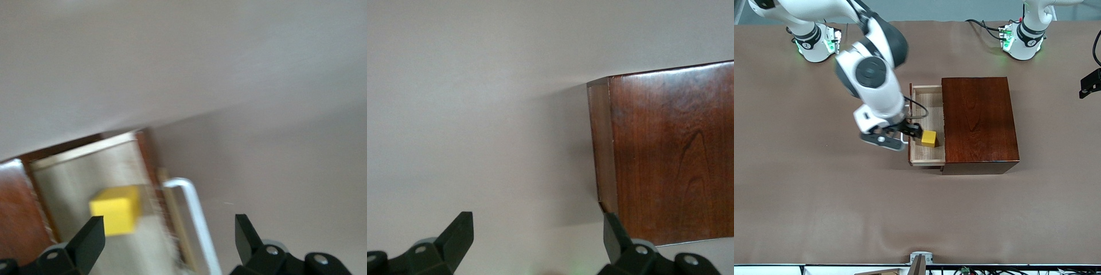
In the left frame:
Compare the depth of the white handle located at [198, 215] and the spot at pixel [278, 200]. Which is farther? The spot at pixel [278, 200] is further.
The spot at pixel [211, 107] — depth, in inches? 16.7 inches or so.
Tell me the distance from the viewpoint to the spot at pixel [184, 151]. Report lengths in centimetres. 44.0 centimetres or so.
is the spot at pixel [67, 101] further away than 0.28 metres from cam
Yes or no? Yes.
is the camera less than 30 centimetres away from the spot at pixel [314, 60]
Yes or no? No.
